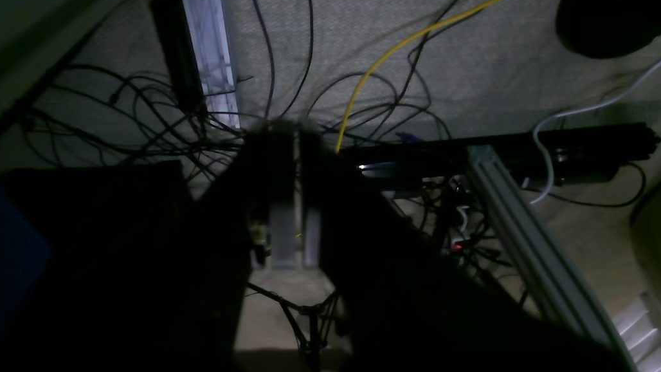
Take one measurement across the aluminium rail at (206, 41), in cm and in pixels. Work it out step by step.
Physical size ≈ 6.4 cm
Edges: (192, 45), (231, 36)
Size in pixels = √((231 - 192)² + (45 - 36)²) = 40 px
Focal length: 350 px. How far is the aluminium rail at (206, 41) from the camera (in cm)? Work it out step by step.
Depth = focal length × physical size / size in pixels = 350 × 6.4 / 40 = 56.0 cm
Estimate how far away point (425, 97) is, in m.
0.680
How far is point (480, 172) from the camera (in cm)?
67.9
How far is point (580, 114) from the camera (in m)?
0.715
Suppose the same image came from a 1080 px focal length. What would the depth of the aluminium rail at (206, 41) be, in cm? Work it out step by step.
Depth = focal length × physical size / size in pixels = 1080 × 6.4 / 40 = 172.8 cm
